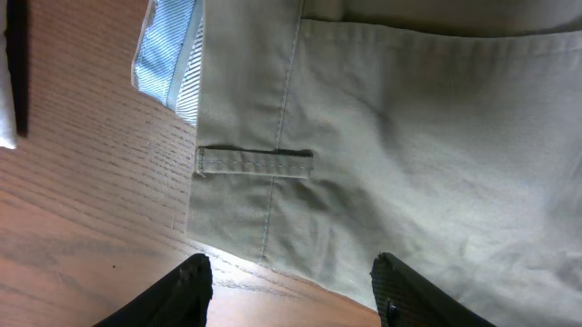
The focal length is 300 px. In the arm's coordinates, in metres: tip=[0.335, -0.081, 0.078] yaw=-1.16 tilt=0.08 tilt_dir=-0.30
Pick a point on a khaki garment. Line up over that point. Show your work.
Khaki garment: pixel (391, 135)
Where the gripper would land: (283, 164)
Offset right in the image ≈ 0.062 m
Offset up in the image ≈ 0.019 m
Image right, in the arm's axes = (cos(yaw), sin(yaw)) = (cos(-1.16), sin(-1.16)) = (0.399, -0.917)
Image up, in the arm's axes = (-sin(yaw), cos(yaw)) = (0.917, 0.399)
Move = offset right × image right + offset up × image up = 0.062 × (0.399, -0.917) + 0.019 × (0.917, 0.399) = (0.042, -0.049) m
Target = tip + move = (0.335, -0.081) + (0.042, -0.049) = (0.377, -0.130) m
Distance to move = √(0.042² + (-0.049)²) = 0.065 m
Lined up before moving (within 0.02 m)? 0.065 ≥ 0.02, so no
